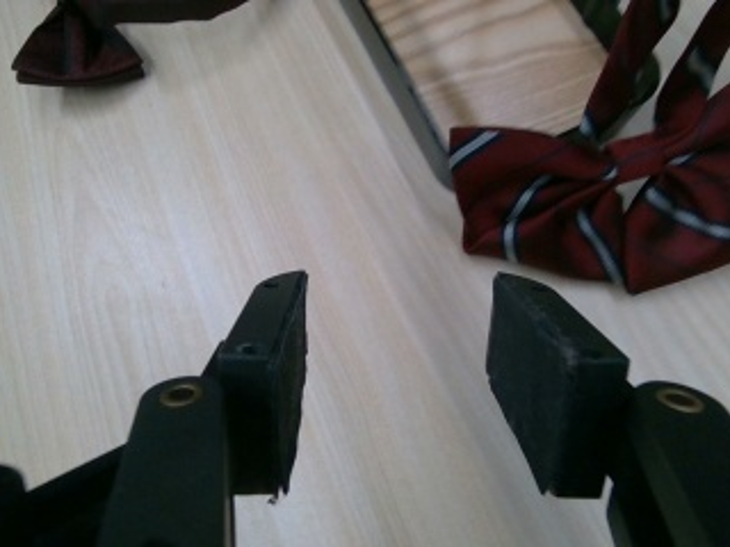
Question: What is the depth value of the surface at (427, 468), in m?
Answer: Maybe 0.202 m.

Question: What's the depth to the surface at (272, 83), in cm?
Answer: Roughly 25.2 cm.

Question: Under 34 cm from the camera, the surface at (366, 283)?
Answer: Yes

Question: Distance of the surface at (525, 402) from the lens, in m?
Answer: Roughly 0.085 m.

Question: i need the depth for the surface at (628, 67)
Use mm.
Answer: Estimated at 164 mm.

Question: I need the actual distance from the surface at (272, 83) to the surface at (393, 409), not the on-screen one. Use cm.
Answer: Around 17.1 cm.

